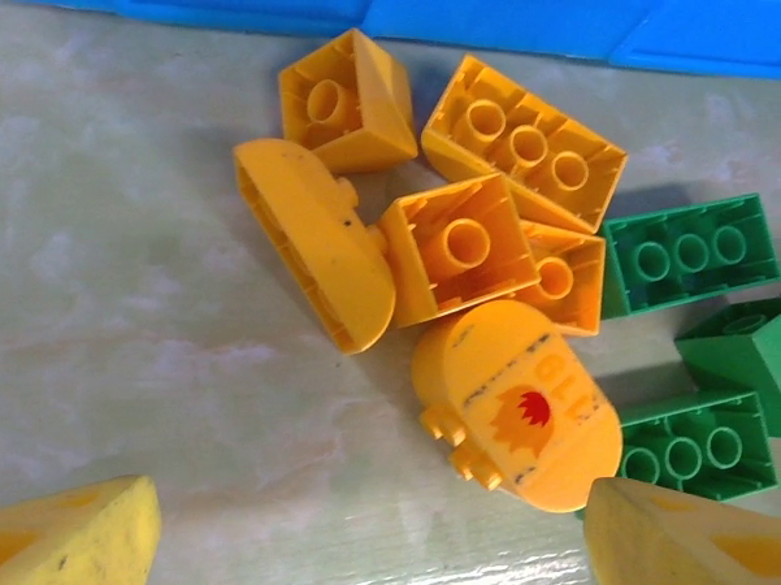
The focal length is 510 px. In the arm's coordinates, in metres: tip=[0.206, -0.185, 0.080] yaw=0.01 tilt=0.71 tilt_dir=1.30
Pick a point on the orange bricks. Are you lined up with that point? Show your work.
Orange bricks: pixel (450, 247)
Spot straight below the gripper: (322, 440)
Offset right in the picture ≈ 0.030 m
Offset up in the picture ≈ 0.055 m
Picture right, in the arm's axes = (cos(yaw), sin(yaw)) = (cos(0.01), sin(0.01)) = (1.000, 0.010)
Picture up, in the arm's axes = (-sin(yaw), cos(yaw)) = (-0.010, 1.000)
Move = offset right × picture right + offset up × picture up = 0.030 × (1.000, 0.010) + 0.055 × (-0.010, 1.000) = (0.029, 0.055) m
Goal = tip + move = (0.206, -0.185) + (0.029, 0.055) = (0.235, -0.130) m
Length of the move = √(0.029² + 0.055²) = 0.062 m
Lined up (within 0.02 m)? 0.062 ≥ 0.02, so no
